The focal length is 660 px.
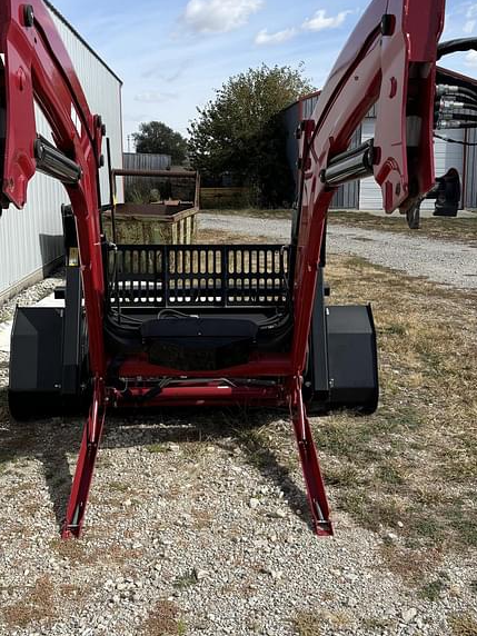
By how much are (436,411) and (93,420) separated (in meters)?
2.35

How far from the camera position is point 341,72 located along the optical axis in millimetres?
2775

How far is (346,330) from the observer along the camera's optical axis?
408cm

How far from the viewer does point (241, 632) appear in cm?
241

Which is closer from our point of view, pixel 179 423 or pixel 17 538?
pixel 17 538

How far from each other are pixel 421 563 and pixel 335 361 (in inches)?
57.9

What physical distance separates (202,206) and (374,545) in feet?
81.4

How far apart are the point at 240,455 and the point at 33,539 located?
4.13ft

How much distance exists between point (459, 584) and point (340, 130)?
1.90 m

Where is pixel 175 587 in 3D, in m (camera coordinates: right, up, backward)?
(-0.25, -1.05, -2.65)

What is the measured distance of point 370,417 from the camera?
4.37 m

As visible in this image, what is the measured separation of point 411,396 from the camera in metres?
4.81

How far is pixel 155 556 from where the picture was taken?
2848 mm

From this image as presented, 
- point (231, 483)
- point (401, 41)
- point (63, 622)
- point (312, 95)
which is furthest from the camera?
point (312, 95)

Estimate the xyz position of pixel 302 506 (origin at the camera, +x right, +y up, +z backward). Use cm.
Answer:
(31, -91, -325)

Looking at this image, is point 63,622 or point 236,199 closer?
point 63,622

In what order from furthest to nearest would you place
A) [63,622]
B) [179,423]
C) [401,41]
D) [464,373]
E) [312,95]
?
[312,95] → [464,373] → [179,423] → [63,622] → [401,41]

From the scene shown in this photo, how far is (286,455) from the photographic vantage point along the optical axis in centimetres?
379

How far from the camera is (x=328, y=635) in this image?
94.3 inches

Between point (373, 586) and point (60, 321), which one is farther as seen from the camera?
point (60, 321)

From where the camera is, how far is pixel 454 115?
216 cm

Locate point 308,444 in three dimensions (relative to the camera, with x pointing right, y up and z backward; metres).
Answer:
(0.36, -0.65, -3.47)

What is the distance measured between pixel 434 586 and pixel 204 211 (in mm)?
23012
